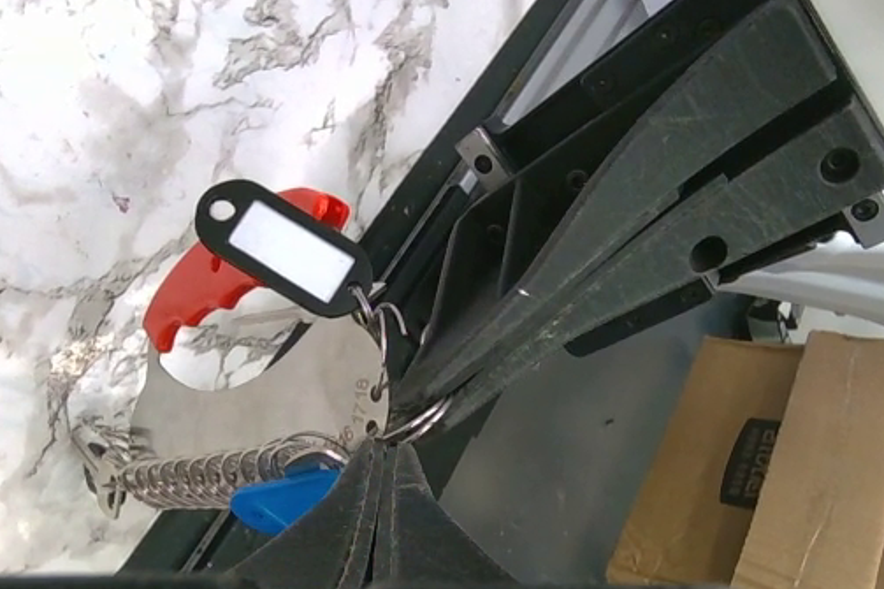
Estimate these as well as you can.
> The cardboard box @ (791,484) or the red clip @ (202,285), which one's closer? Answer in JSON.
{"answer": "red clip"}
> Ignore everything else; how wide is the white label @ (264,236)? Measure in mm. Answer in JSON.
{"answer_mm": 14}
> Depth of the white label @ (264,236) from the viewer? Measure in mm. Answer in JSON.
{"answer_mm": 182}
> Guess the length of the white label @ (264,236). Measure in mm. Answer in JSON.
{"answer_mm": 31}
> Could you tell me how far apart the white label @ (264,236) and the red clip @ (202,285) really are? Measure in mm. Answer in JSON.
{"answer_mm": 66}
